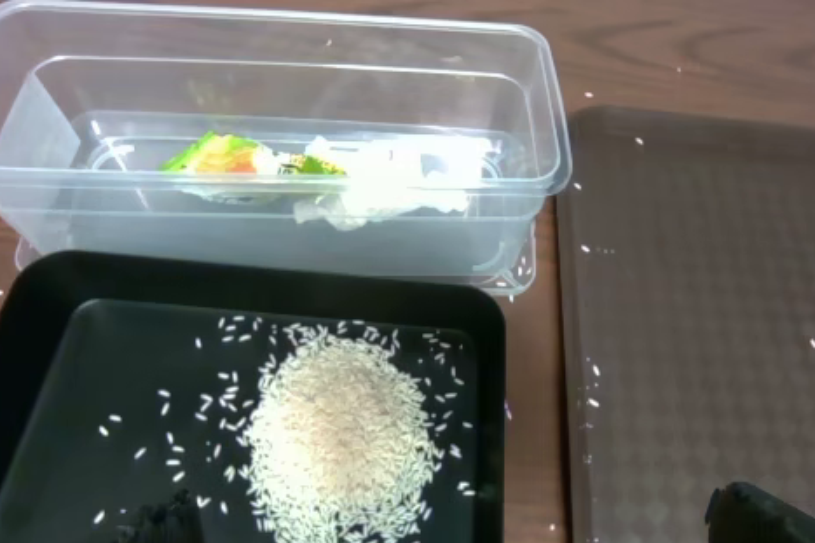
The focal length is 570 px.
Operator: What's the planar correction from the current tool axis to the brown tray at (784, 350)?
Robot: Right by 22.2 cm, down by 11.5 cm.
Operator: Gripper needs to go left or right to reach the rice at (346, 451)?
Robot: Left.
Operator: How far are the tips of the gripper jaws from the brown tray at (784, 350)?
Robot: About 36.0 cm.
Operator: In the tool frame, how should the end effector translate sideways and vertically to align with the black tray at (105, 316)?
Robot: Left by 21.2 cm, down by 8.0 cm.
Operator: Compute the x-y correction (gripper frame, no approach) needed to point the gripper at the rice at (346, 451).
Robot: Left by 5.9 cm, down by 13.4 cm.
